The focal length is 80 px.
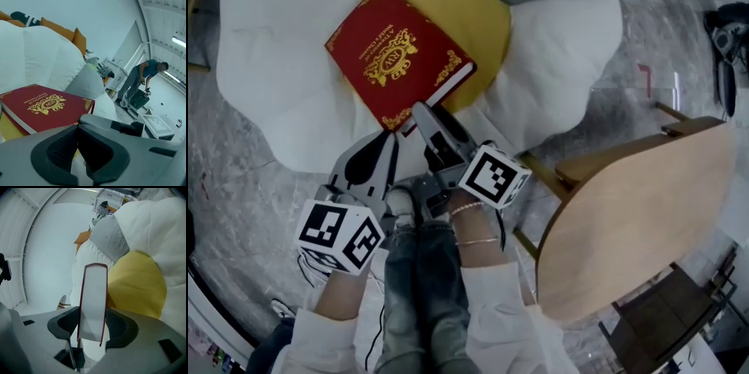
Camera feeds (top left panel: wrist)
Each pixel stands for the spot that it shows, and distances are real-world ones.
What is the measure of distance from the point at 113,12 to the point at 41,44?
6.412ft

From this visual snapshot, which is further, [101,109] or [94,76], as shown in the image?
[94,76]

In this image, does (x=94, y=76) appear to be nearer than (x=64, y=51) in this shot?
No

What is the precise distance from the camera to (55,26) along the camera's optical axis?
2.532 ft

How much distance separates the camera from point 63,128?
0.309 feet

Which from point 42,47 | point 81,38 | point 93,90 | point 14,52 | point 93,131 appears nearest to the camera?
point 93,131

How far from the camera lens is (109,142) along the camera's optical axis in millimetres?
72

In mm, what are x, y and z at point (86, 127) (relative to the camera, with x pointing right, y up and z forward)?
(-8, -45, 101)

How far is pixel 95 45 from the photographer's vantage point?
1.587 m

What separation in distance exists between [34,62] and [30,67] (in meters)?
0.034

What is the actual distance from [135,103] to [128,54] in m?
1.979

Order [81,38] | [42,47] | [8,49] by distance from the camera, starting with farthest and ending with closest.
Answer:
[81,38] > [42,47] > [8,49]

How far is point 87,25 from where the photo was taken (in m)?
1.192

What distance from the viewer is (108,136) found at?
0.265 ft

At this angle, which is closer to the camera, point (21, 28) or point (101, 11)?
point (21, 28)

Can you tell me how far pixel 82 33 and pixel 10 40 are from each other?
1.396m

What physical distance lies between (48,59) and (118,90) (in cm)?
261.0

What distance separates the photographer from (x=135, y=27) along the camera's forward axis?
6.999ft

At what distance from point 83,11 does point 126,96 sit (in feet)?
6.724

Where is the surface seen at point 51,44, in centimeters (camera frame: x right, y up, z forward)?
(-22.7, 27.3, 35.7)

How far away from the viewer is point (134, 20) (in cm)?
179.5

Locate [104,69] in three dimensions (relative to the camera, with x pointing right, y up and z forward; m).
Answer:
(0.199, 0.404, 1.382)

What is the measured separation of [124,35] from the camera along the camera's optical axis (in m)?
1.966
